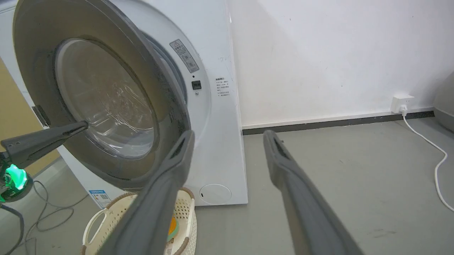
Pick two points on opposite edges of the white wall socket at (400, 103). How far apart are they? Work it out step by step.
Real size: about 11.1 cm
Edges: (391, 101), (410, 106)
Apparent size = sqrt((410 - 391)^2 + (106 - 101)^2) = 20 px
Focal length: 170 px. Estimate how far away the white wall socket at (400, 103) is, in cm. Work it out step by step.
Distance from the camera = focal length * real size / apparent size = 170 * 11.1 / 20 = 94.3 cm
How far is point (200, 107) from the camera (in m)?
0.479
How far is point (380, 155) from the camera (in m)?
0.785
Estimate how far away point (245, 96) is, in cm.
98.0
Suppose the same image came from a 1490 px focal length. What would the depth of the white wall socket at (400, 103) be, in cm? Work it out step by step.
Distance from the camera = focal length * real size / apparent size = 1490 * 11.1 / 20 = 827.0 cm
